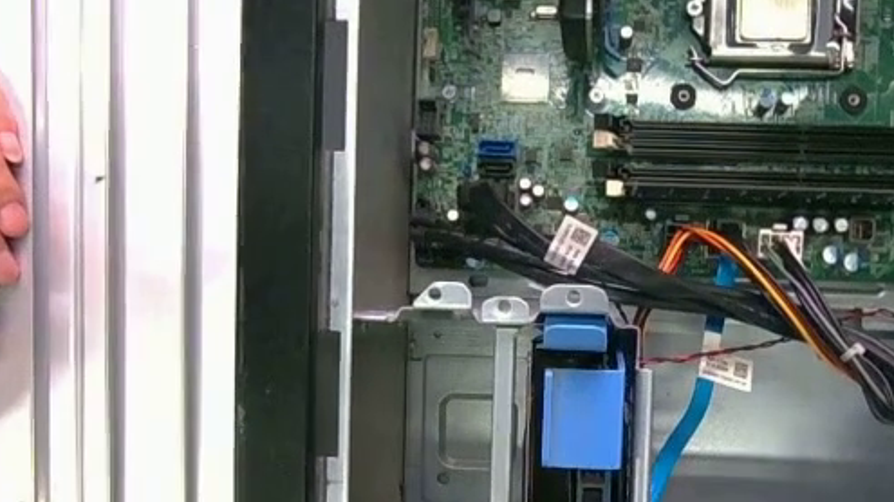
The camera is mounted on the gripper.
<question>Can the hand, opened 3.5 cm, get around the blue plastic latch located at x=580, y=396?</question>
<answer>Yes</answer>
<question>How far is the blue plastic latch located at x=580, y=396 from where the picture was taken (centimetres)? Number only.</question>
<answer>18.7</answer>
